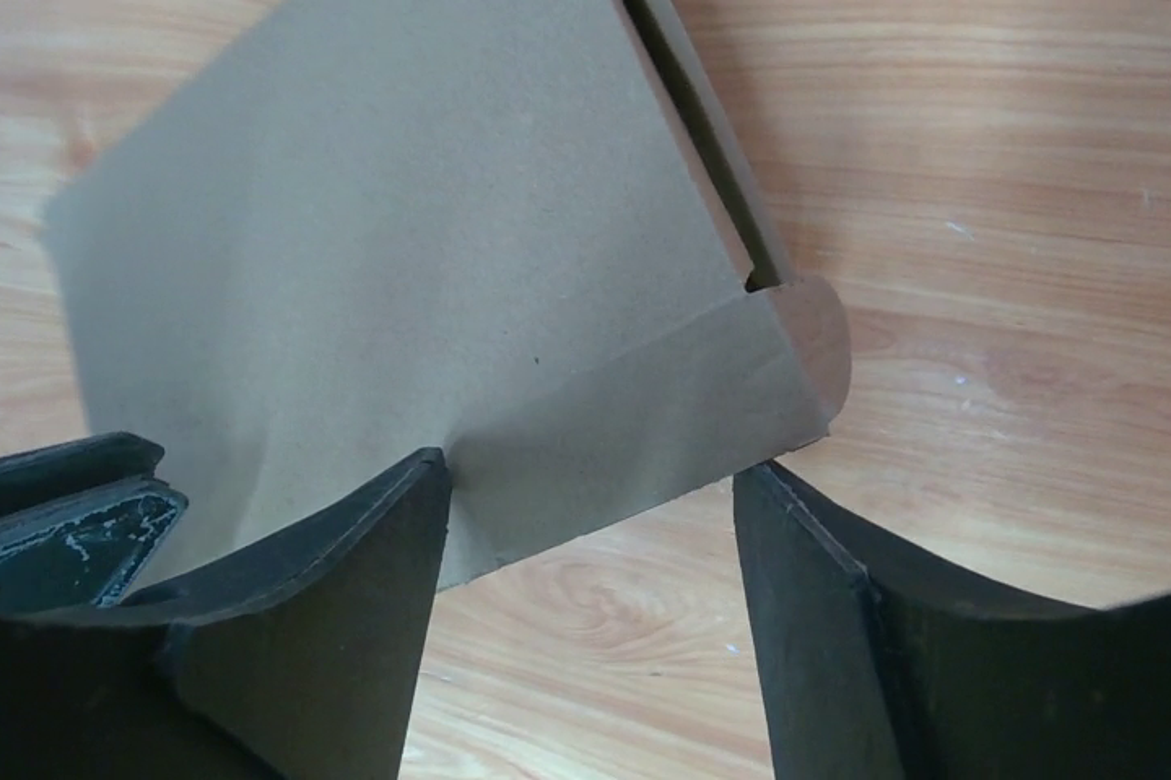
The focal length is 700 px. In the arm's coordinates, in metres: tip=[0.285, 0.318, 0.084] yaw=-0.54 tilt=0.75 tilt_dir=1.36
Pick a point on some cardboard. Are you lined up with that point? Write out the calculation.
Cardboard: pixel (397, 251)
Going straight down, the gripper lands at: (561, 470)
Offset right in the picture ~ -0.041 m
Offset up in the picture ~ 0.048 m
Picture right, in the arm's axes = (cos(yaw), sin(yaw)) = (cos(-0.54), sin(-0.54)) = (0.858, -0.514)
Picture up, in the arm's axes = (-sin(yaw), cos(yaw)) = (0.514, 0.858)
Move = offset right * picture right + offset up * picture up = -0.041 * (0.858, -0.514) + 0.048 * (0.514, 0.858) = (-0.011, 0.062) m
New position = tip + move = (0.285, 0.318) + (-0.011, 0.062) = (0.274, 0.380) m
Length of the move = sqrt((-0.011)**2 + 0.062**2) = 0.063 m
Lined up (within 0.02 m)? 0.063 >= 0.02, so no
